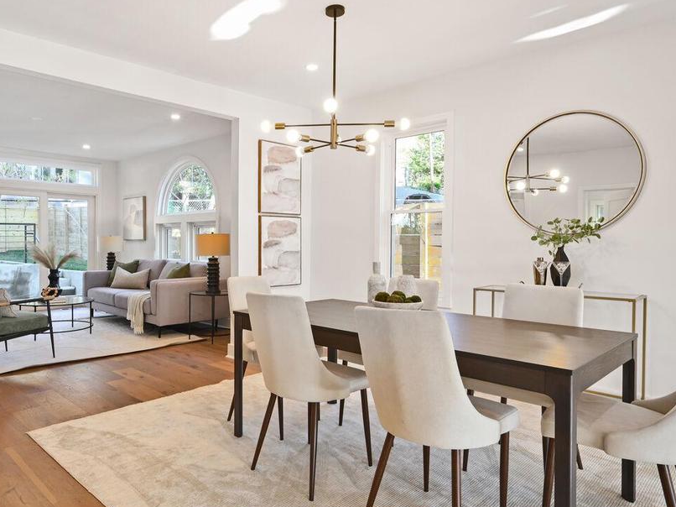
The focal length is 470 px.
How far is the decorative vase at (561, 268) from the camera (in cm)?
333.1
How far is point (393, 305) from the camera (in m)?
2.620
